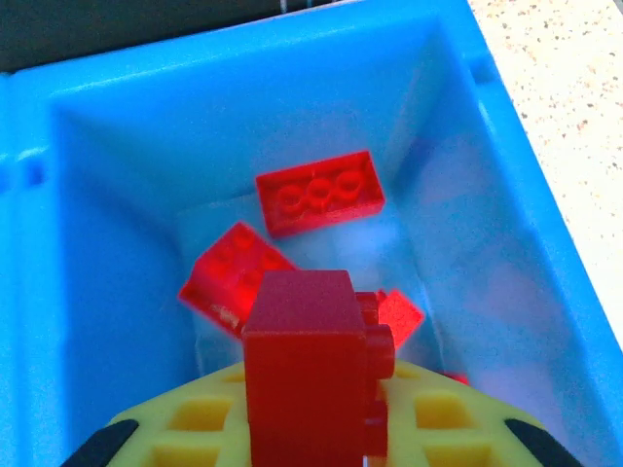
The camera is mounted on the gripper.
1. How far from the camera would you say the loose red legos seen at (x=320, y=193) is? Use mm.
204
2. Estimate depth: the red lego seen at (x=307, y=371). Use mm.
55
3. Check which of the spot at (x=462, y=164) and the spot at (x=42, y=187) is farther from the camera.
spot at (x=462, y=164)
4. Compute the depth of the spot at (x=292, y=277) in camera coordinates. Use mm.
75
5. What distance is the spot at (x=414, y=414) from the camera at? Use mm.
66
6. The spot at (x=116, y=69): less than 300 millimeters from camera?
yes
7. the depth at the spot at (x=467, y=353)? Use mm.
171
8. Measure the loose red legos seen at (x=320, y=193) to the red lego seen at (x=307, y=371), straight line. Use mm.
155
